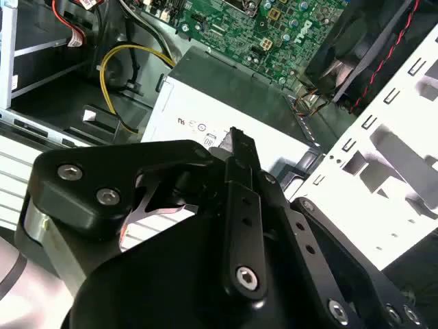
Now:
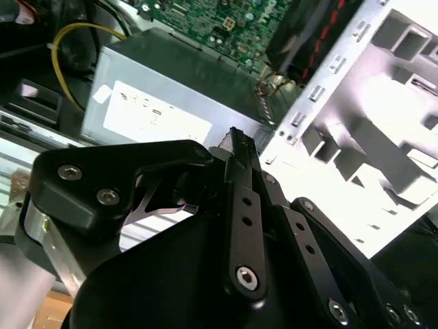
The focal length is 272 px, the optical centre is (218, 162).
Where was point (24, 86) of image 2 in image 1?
[85, 111]
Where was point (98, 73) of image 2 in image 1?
[159, 100]
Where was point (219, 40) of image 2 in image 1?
[255, 59]
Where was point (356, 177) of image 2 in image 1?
[380, 189]
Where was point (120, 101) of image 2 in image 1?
[178, 125]
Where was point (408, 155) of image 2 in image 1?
[433, 166]
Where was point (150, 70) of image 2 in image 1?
[209, 97]
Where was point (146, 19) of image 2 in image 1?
[184, 38]
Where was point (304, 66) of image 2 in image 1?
[358, 96]
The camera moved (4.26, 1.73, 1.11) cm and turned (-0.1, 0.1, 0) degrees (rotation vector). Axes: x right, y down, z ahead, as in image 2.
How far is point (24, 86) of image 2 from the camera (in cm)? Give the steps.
In image 1: (85, 111)
Lens distortion: small
Without the rotation = (85, 111) rotated by (0.1, -0.1, 0) degrees = (84, 110)
Shift in x = 84 - 24 = 60 px
Pixels from centre = 84 - 218 = -134 px
Depth = (focal length · move right - pixels from centre · move ahead) / shift = (272 · 4.26 - (-134) · 1.11) / 60 = (1158.72 - (-148.74)) / 60 = 1307.46 / 60 = 21.8 cm
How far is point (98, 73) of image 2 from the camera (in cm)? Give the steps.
In image 1: (159, 100)
Lens distortion: small
Without the rotation = (159, 100) rotated by (0.1, -0.1, 0) degrees = (158, 99)
Shift in x = 158 - 98 = 60 px
Pixels from centre = 158 - 218 = -60 px
Depth = (focal length · move right - pixels from centre · move ahead) / shift = (272 · 4.26 - (-60) · 1.11) / 60 = (1158.72 - (-66.6)) / 60 = 1225.32 / 60 = 20.4 cm
